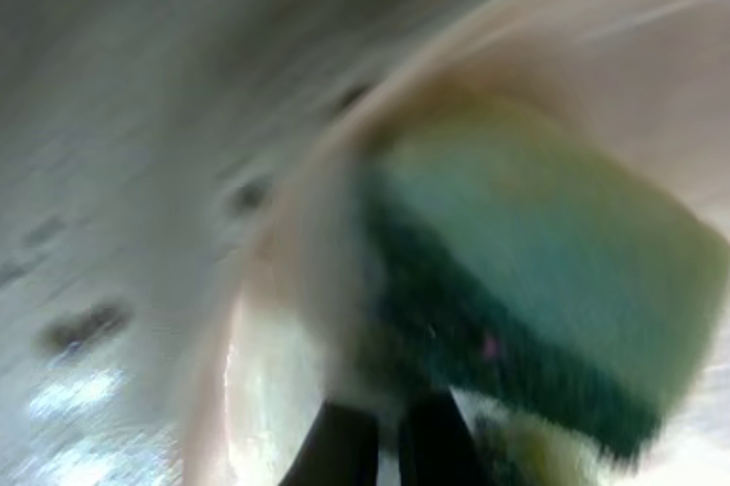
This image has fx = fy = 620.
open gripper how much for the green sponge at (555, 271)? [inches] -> 1.6 inches
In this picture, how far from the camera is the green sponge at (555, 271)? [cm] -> 9.3 centimetres
